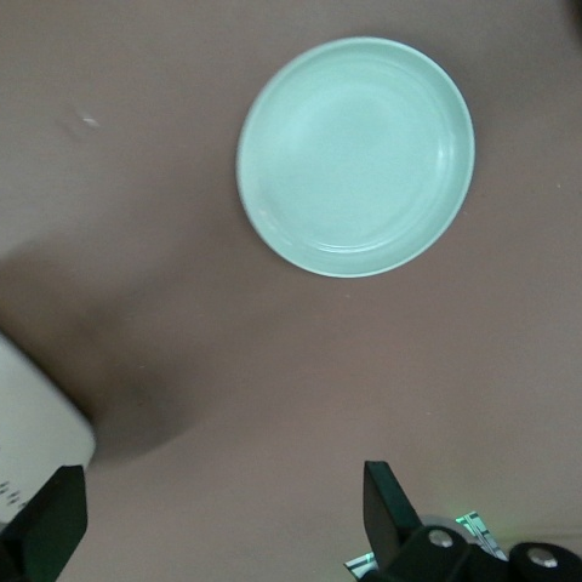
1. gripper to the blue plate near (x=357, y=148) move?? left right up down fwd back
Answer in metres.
right: 0.097 m; up: 0.169 m; forward: 0.263 m
